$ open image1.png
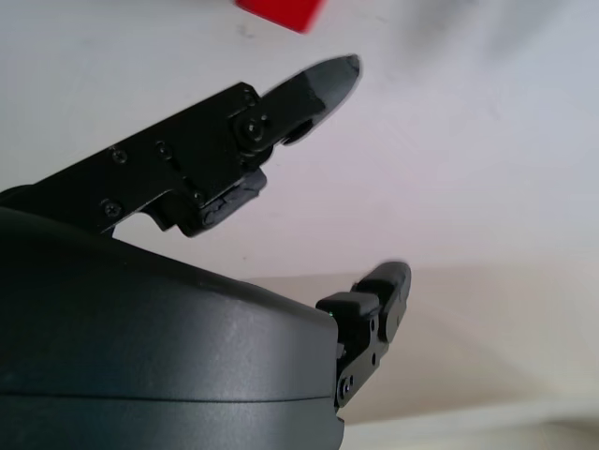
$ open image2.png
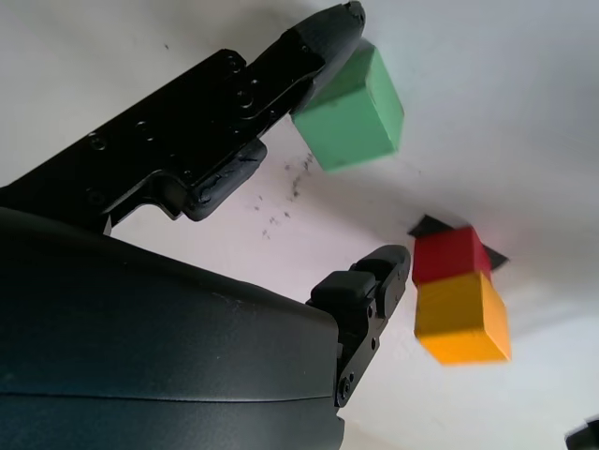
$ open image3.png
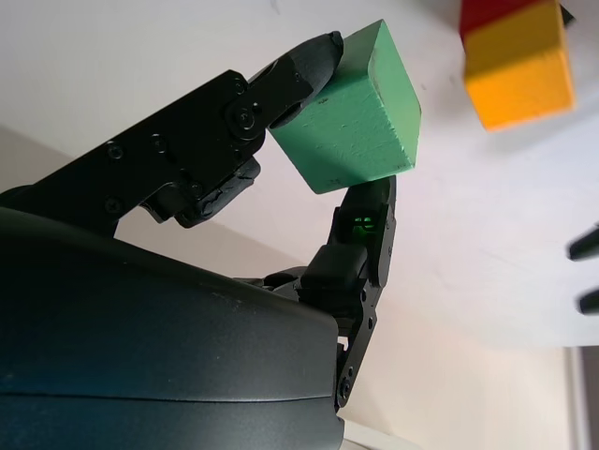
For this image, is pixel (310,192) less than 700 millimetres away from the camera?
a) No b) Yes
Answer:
b
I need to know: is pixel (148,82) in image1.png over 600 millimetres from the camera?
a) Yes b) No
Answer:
b
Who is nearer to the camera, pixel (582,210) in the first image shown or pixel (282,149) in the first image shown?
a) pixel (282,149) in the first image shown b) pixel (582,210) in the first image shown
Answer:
a
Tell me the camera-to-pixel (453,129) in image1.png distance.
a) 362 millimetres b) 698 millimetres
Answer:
a
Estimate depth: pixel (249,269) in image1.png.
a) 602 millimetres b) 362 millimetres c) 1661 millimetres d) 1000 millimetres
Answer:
a
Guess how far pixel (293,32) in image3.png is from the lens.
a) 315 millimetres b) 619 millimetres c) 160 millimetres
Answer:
a
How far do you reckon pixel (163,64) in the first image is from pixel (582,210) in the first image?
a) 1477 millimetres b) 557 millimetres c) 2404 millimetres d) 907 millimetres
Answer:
b
